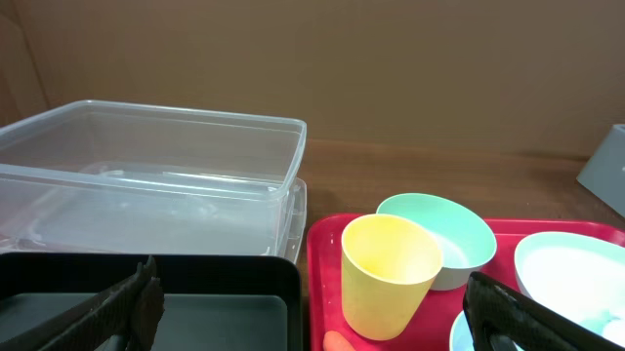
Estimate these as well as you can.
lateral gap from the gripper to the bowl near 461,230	174 millimetres to the right.
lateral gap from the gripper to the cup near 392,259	71 millimetres to the right.
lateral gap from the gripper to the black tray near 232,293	73 millimetres to the left.
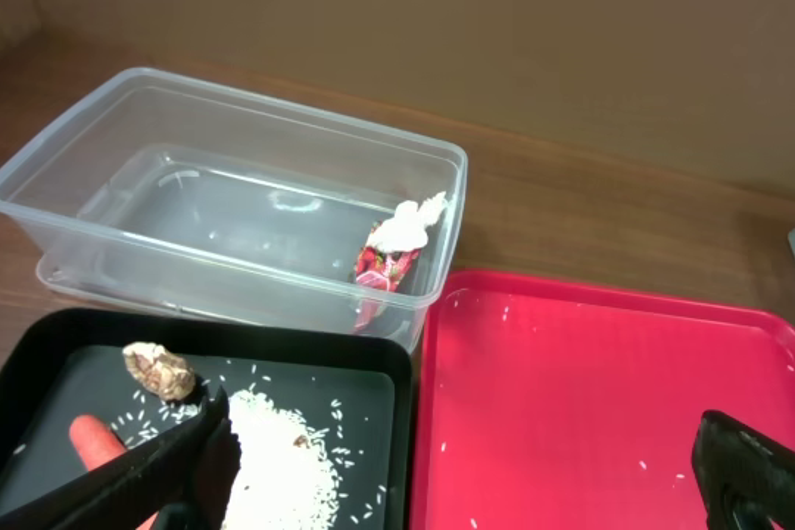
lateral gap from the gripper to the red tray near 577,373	103 millimetres to the right.
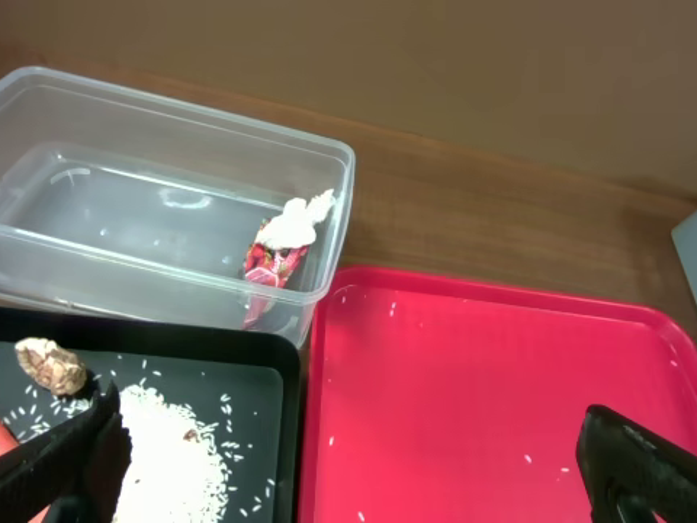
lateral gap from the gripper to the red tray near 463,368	102 millimetres to the right.
